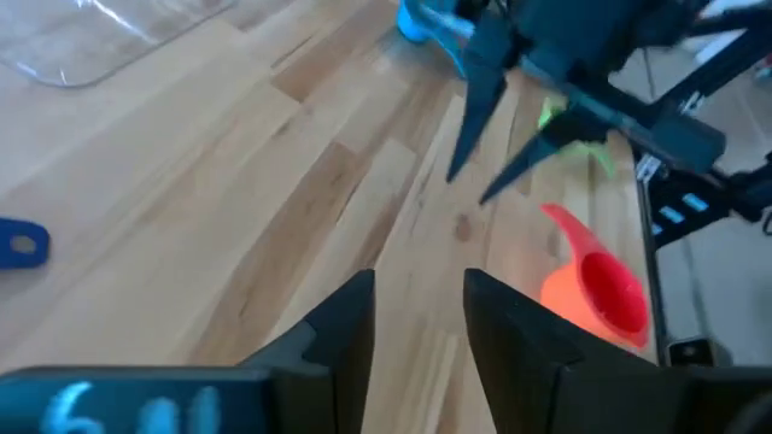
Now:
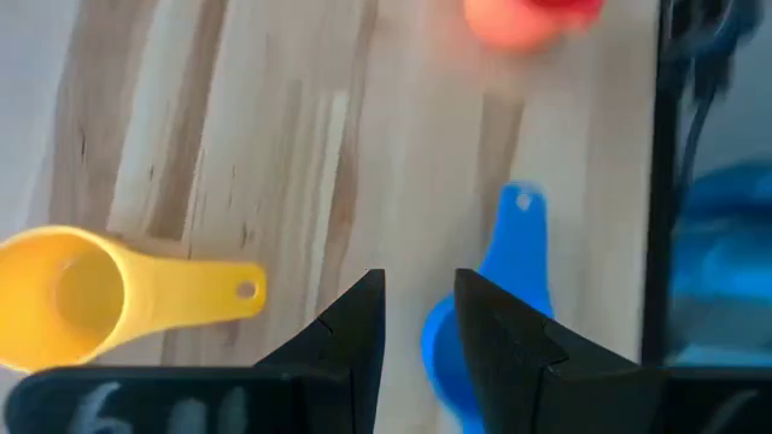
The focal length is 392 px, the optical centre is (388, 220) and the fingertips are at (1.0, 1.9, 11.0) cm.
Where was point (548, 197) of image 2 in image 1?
out of view
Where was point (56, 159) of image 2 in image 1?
[218, 307]
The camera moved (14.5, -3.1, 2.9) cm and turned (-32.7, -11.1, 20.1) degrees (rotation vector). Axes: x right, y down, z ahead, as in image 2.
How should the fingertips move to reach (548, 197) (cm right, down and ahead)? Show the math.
In image 1: out of view, so can't triangulate
Estimated depth ≈ 27.8 cm
Right of the camera = (x - centre x) × depth / focal length = (548 - 388) × 27.8 / 392 = 11.3 cm
Down from the camera = (y - centre y) × depth / focal length = (197 - 220) × 27.8 / 392 = -1.6 cm
Offset = (right, down, depth) - fingertips = (11.3, -1.6, 27.8) - (1.0, 1.9, 11.0) = (10.3, -3.5, 16.8) cm
Between the fingers? no
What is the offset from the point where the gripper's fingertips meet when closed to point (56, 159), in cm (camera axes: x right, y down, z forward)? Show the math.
In image 1: (218, 307)
Lens distortion: small
Without the rotation = (218, 307) rotated by (32.7, 11.1, -20.1) degrees = (301, 121)
Parallax in x = 301 - 56 = 245 px
Pixels from centre = 301 - 388 = -87 px
Depth = (focal length × move right - pixels from centre × move ahead) / parallax = (392 × 14.5 - (-87) × 2.9) / 245 = (5684 - (-252.3)) / 245 = 5936.3 / 245 = 24.2 cm
Right of the camera ≈ -20.8 cm
Down from the camera ≈ -3.8 cm
Offset = (right, down, depth) - fingertips = (-20.8, -3.8, 24.2) - (1.0, 1.9, 11.0) = (-21.8, -5.7, 13.2) cm
Between the fingers? no
